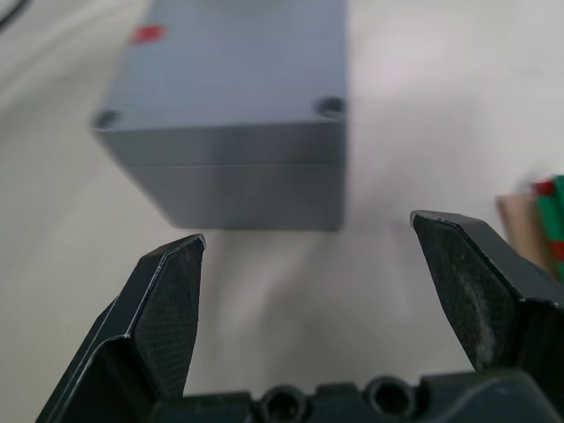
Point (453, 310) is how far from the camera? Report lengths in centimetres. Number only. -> 8.2
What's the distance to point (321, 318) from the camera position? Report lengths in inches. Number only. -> 4.5
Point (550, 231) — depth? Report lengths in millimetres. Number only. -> 115
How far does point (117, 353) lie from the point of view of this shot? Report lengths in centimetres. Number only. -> 6.0
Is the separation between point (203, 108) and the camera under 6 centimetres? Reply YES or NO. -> NO
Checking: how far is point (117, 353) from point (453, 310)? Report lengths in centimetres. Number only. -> 7.4
